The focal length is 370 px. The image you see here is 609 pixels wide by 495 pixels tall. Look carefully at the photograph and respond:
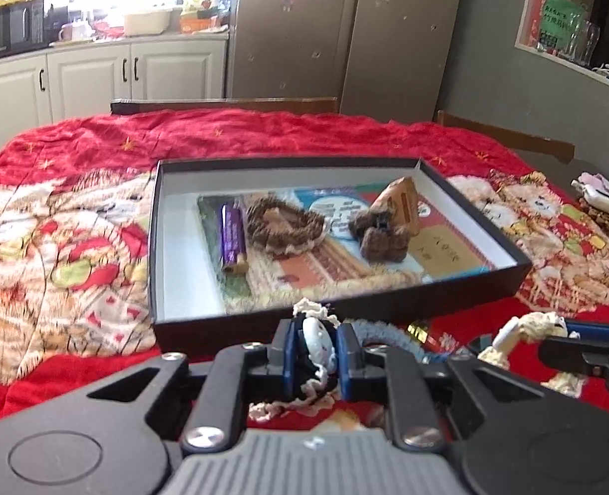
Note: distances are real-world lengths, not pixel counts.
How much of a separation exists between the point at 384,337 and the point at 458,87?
5.175 feet

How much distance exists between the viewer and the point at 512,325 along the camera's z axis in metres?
0.18

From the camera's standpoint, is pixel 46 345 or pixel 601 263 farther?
pixel 601 263

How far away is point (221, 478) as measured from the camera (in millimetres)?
50

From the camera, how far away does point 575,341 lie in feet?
0.51

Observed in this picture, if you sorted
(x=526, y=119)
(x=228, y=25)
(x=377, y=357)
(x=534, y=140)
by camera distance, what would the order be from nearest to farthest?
(x=377, y=357)
(x=534, y=140)
(x=526, y=119)
(x=228, y=25)

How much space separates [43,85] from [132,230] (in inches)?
66.89

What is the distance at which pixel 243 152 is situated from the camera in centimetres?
49.0

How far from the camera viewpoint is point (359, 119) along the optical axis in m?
0.65

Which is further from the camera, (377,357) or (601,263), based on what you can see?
(601,263)

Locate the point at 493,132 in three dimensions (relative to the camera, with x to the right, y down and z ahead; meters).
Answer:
(0.490, -0.298, 0.845)

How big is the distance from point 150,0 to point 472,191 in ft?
6.49

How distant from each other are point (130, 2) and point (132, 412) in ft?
7.32

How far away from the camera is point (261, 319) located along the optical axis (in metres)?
0.23

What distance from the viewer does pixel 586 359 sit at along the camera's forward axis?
142 mm

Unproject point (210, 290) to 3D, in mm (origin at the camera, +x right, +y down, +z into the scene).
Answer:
(-72, 33, 277)

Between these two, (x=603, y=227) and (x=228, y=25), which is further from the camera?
(x=228, y=25)

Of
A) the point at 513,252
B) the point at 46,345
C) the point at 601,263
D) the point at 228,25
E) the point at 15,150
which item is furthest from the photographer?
the point at 228,25

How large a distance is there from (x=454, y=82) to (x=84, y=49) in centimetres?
172.9

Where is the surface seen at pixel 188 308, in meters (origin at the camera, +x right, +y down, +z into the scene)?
(-0.085, 0.045, 0.262)

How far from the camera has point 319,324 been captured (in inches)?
5.60

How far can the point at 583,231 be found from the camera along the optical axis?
44.5 cm

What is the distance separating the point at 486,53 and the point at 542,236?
124.1 centimetres
